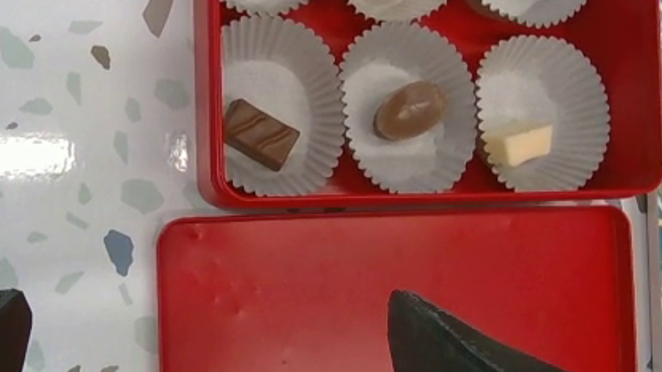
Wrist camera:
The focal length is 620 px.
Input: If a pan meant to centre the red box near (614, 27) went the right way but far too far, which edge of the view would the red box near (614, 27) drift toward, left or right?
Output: Left.
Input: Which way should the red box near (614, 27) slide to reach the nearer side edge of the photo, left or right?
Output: Right.
